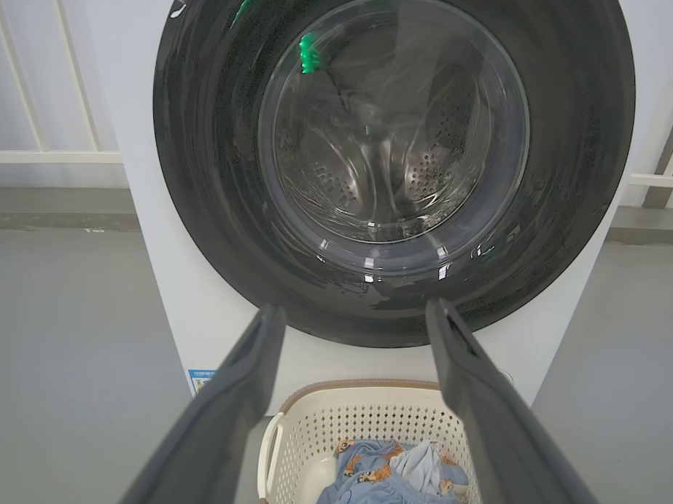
From where the picture was taken, pixel column 625, row 417 is about 0.589 metres away.
Taking depth into account, pixel column 625, row 417 and pixel column 621, row 140 are 0.542 metres apart.
The distance between the lens and pixel column 11, row 407 is 0.620 metres.
From the viewpoint of this photo, pixel column 302, row 474 is 0.508 metres away.
